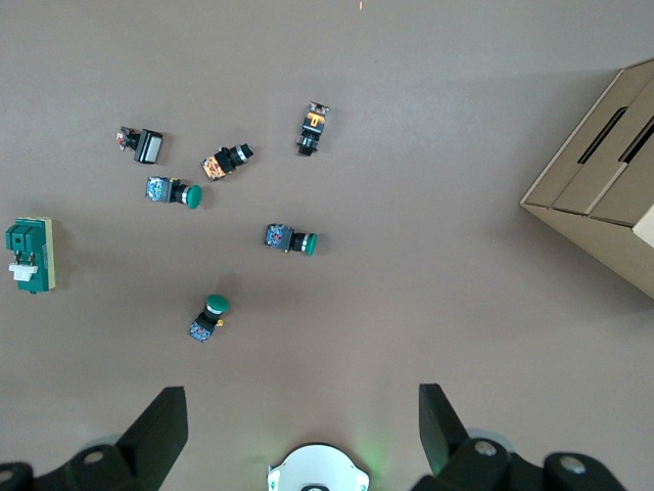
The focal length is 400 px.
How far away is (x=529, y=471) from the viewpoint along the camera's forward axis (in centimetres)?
10.2

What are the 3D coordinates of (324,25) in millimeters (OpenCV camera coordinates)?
(-7, -330, 584)

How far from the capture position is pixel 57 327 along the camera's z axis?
0.697 meters

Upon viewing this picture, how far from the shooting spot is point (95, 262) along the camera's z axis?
669 millimetres

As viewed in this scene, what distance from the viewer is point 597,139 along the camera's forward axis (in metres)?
0.534

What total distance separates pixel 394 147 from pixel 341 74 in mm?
137

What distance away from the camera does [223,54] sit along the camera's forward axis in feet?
1.956

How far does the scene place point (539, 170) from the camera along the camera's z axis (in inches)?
24.35

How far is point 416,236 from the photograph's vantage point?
2.120ft

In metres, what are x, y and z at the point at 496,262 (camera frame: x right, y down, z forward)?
(0.275, 0.025, 0.651)

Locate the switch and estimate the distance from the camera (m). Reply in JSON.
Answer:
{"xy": [31, 257], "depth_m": 0.630}

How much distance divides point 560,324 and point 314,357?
1.399 ft

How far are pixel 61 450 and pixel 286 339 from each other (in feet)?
1.637

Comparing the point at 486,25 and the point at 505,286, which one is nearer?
the point at 486,25

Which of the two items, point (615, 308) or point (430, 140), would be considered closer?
point (430, 140)

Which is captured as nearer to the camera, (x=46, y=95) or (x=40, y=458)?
(x=46, y=95)

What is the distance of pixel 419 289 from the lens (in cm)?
66.5

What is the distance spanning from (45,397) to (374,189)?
0.712 meters
